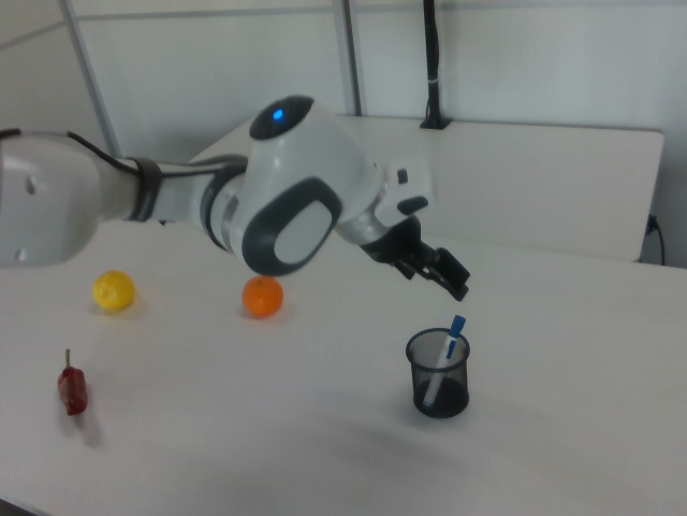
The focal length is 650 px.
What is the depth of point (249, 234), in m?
0.62
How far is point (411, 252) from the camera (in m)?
0.76
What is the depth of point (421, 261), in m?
0.77
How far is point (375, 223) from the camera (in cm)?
70.0
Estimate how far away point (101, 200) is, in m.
0.55
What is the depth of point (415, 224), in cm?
75.4
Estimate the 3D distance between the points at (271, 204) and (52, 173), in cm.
19.8
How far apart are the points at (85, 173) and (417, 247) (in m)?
0.38
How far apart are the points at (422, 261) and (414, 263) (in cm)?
2.1
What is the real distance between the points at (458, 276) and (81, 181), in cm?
44.1
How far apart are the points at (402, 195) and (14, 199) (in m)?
0.37
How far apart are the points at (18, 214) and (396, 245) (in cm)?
39.9
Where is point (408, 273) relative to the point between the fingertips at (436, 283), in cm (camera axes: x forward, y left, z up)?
2.5, 3.4, 1.2
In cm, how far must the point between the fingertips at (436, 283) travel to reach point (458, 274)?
8.4
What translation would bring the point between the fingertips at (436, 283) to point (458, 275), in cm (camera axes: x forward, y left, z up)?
-8.3, -1.5, 1.2
